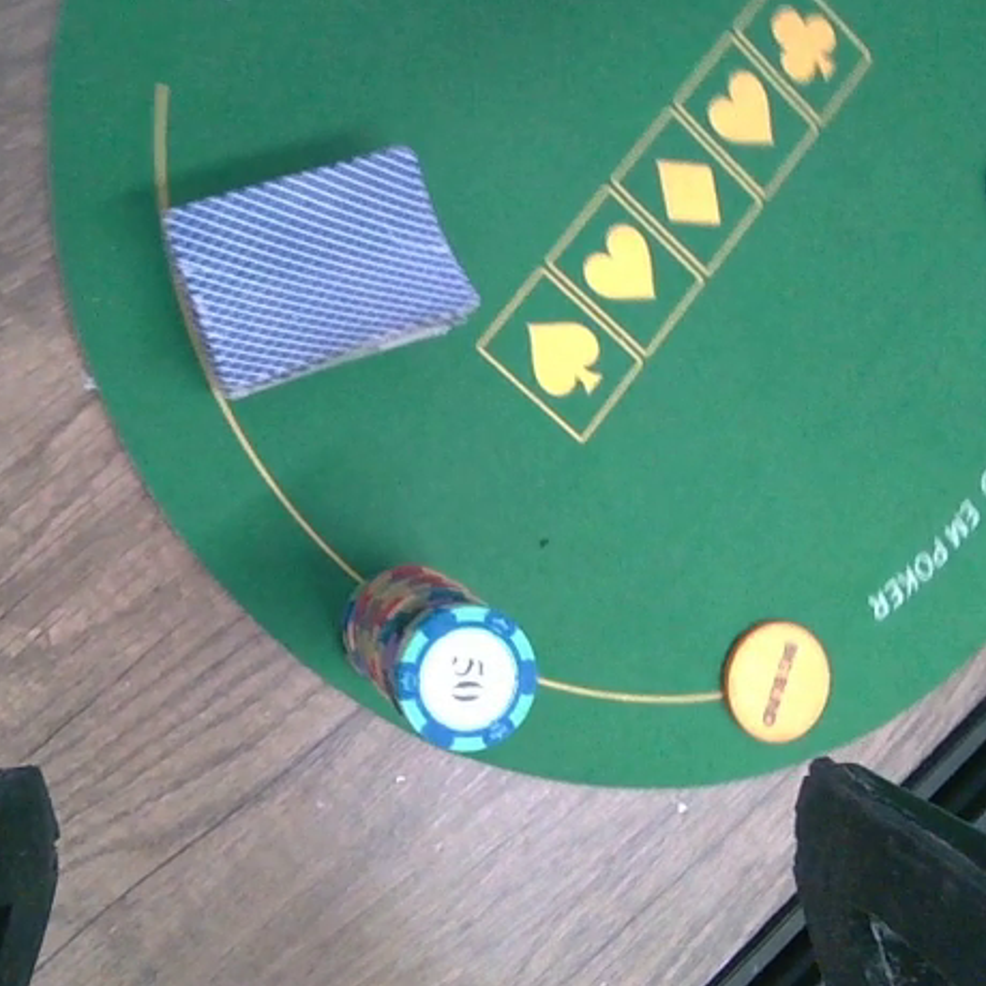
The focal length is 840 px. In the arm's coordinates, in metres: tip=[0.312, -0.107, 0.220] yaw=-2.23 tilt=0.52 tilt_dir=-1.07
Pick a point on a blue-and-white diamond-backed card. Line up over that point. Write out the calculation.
Blue-and-white diamond-backed card: pixel (322, 266)
Spot straight below the gripper: (294, 629)
Offset right in the image ≈ 0.008 m
Offset up in the image ≈ 0.121 m
Image right, in the arm's axes = (cos(yaw), sin(yaw)) = (cos(-2.23), sin(-2.23)) = (-0.612, -0.790)
Image up, in the arm's axes = (-sin(yaw), cos(yaw)) = (0.790, -0.612)
Move = offset right · image right + offset up · image up = 0.008 · (-0.612, -0.790) + 0.121 · (0.790, -0.612) = (0.091, -0.080) m
Goal = tip + move = (0.312, -0.107) + (0.091, -0.080) = (0.403, -0.187) m
Distance to move = √(0.091² + (-0.080)²) = 0.121 m
Lined up already (within 0.02 m)? 0.121 ≥ 0.02, so no
